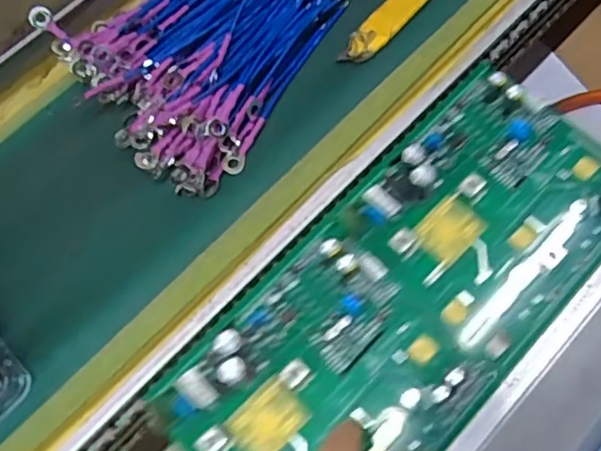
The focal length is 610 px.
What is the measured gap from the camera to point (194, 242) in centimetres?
33.9

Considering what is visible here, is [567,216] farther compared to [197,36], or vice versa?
[197,36]

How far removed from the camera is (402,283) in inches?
12.44

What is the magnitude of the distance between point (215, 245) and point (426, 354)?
0.399ft

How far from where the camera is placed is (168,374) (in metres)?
0.324

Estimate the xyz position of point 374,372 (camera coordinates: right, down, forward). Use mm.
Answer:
(38, 72, 309)

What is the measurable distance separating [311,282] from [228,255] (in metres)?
0.046

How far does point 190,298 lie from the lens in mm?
329

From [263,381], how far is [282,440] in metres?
0.029

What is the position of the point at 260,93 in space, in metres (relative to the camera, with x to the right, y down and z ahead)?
(-0.022, -0.077, 0.352)

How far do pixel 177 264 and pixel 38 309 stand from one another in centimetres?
7.9

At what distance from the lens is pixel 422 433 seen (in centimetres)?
29.5

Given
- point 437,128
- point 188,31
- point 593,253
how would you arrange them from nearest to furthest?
point 593,253 < point 437,128 < point 188,31

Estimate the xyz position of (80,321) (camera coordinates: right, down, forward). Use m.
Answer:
(-0.113, 0.048, 0.343)

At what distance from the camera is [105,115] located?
0.378 m

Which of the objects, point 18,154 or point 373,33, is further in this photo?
point 18,154

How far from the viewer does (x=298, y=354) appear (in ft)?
1.043

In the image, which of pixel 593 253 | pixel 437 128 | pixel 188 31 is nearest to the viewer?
pixel 593 253

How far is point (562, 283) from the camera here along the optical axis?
298 millimetres

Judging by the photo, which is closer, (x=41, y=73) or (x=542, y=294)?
(x=542, y=294)

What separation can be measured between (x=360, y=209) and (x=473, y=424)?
0.119 meters

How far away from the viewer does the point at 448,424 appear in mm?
293

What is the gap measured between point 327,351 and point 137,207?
0.134 metres
